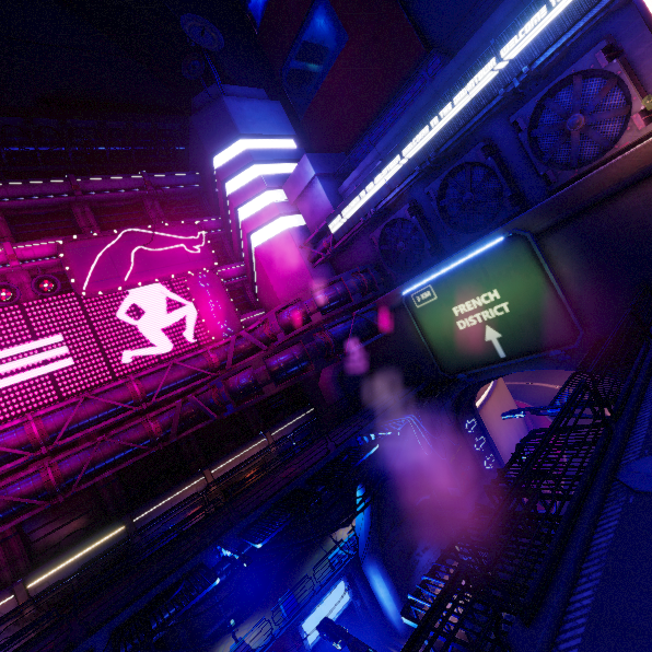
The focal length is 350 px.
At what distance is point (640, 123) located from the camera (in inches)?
505

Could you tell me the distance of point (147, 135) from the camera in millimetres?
37808

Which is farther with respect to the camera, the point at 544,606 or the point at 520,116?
the point at 520,116

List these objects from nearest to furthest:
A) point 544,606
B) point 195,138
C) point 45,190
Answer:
point 544,606, point 45,190, point 195,138

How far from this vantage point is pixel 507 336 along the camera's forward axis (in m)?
16.6

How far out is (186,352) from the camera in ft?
84.0

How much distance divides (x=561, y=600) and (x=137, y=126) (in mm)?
45560

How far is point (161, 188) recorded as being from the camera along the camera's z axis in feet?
93.0

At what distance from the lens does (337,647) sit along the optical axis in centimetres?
588

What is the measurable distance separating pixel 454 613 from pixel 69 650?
11.8 m

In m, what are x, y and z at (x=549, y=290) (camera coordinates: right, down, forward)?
(9.53, -1.53, 14.60)

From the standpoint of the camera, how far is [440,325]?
63.1 feet

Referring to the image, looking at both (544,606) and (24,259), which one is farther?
(24,259)

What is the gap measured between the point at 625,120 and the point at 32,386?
104ft

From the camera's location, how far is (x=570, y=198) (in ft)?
43.4

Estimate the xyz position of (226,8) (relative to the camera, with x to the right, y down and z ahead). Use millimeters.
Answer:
(-11317, -36554, 39813)

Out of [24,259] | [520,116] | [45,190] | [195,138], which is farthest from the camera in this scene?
[195,138]

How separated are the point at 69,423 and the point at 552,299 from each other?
25377 mm

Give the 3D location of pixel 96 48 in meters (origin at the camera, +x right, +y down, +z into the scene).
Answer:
(-31.12, -37.81, 47.76)

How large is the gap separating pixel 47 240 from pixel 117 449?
15.0 meters

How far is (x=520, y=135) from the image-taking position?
15.8 meters

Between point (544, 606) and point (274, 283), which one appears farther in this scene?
point (274, 283)

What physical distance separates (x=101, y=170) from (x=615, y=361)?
42.1 meters
